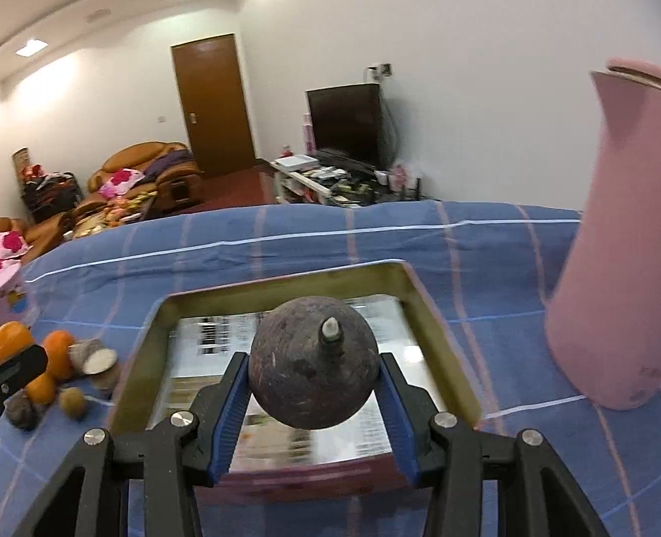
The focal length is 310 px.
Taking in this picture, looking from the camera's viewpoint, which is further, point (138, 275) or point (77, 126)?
point (77, 126)

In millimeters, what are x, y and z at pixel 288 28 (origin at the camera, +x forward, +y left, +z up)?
(2066, 325, 2108)

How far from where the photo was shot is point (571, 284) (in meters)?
0.177

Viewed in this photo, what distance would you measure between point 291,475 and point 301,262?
194mm

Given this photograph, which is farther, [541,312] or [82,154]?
[82,154]

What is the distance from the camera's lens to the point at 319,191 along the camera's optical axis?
1639 mm

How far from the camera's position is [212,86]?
348.6 centimetres

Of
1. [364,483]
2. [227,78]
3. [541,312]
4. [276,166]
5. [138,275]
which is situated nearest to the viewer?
[364,483]

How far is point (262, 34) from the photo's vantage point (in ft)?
8.535

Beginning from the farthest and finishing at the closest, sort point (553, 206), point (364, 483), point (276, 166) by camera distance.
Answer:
1. point (276, 166)
2. point (553, 206)
3. point (364, 483)

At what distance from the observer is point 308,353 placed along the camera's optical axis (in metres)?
0.091

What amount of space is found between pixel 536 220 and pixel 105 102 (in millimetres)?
4610

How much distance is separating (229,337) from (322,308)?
0.161 m

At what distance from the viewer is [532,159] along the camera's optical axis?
0.838 m

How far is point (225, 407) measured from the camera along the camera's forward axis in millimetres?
80

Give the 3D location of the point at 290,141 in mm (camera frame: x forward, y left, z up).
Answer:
(2916, 393, 1295)

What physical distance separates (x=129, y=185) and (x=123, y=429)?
348.4 centimetres

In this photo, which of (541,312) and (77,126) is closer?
(541,312)

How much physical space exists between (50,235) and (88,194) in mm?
1300

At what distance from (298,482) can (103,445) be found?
84 millimetres

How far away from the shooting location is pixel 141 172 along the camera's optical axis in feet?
9.811

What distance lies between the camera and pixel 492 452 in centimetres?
6.3

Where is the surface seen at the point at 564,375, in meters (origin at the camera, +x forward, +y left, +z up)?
(0.170, -0.177, -0.076)
